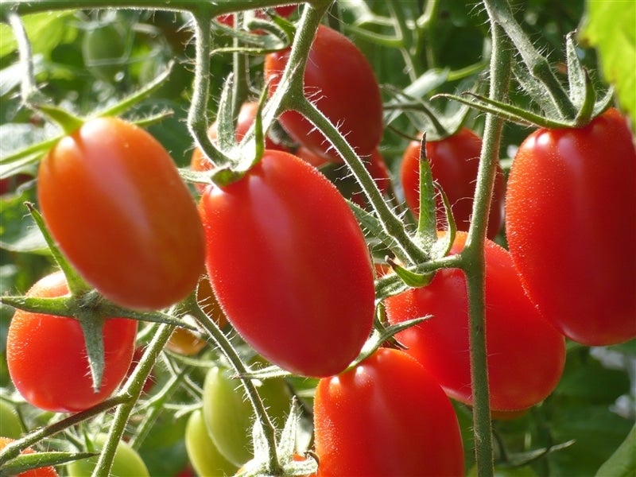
the green stem near column 365, row 184 distance from lens - 276 mm
viewer distance to the ripe red tomato near column 289, row 265 - 248 mm
the green sepal near column 427, row 201 to the ripe red tomato near column 289, row 265 straight line - 39 mm
measured depth of the green sepal near column 427, row 201 - 276 mm
nearer item, the point at column 601, row 137 vs the point at column 616, row 52 - the point at column 616, row 52
